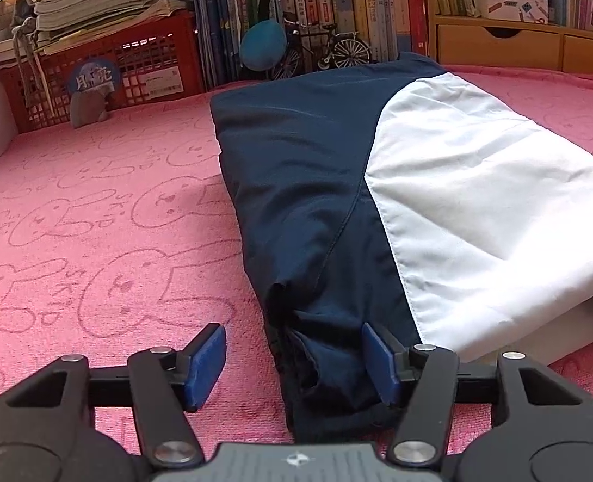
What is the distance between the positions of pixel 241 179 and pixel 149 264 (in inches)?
3.27

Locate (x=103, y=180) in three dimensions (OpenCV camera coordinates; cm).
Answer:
(-18.9, -5.8, 36.4)

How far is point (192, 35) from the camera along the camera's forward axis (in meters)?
0.538

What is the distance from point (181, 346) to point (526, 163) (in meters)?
0.211

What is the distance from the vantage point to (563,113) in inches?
15.80

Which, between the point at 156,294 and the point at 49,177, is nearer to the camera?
the point at 156,294

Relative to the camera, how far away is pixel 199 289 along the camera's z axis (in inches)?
8.69

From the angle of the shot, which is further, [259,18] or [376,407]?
[259,18]

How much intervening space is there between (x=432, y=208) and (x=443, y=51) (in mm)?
496

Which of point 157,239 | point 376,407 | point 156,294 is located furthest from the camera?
point 157,239

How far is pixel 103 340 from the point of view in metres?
0.195

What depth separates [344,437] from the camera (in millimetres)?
136

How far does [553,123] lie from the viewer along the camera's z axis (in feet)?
1.229

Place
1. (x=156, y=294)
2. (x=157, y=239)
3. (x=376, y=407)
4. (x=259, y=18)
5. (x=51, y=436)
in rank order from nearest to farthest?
(x=51, y=436) → (x=376, y=407) → (x=156, y=294) → (x=157, y=239) → (x=259, y=18)

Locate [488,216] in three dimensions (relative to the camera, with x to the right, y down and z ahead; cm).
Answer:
(9.5, -1.2, 18.5)

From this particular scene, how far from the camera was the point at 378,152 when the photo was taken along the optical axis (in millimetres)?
217

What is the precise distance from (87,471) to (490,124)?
0.276 m

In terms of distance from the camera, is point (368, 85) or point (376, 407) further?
point (368, 85)

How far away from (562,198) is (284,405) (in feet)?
0.579

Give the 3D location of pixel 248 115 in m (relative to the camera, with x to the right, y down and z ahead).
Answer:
(-0.032, -0.085, 0.264)

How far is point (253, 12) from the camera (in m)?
0.551

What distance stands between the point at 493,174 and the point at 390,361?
143 mm

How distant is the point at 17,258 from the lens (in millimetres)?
269
